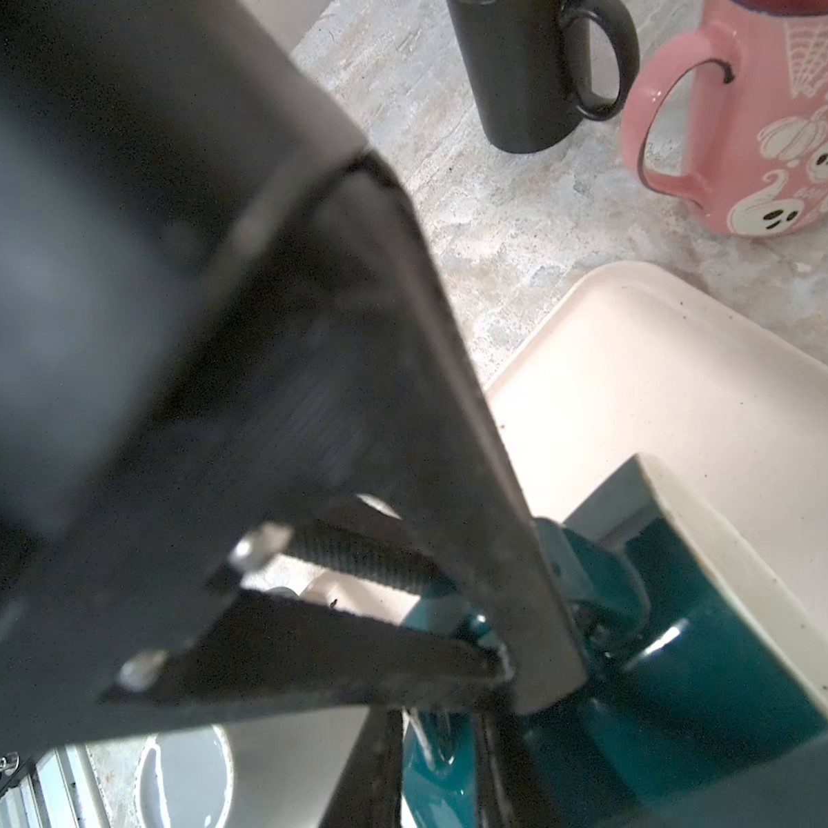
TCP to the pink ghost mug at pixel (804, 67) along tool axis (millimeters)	157
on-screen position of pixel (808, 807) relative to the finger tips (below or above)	below
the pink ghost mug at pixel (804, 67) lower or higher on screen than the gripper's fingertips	higher
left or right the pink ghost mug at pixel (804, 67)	right
